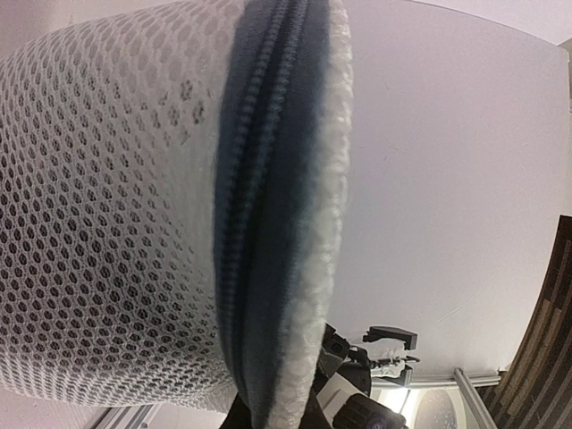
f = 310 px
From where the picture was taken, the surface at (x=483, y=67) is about 612 millimeters away.
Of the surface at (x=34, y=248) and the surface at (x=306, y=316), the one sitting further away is the surface at (x=34, y=248).
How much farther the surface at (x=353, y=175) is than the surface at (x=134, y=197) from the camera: 607 millimeters.
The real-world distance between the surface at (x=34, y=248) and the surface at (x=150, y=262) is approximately 52 millimeters.
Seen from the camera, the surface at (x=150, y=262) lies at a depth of 101 millimeters.
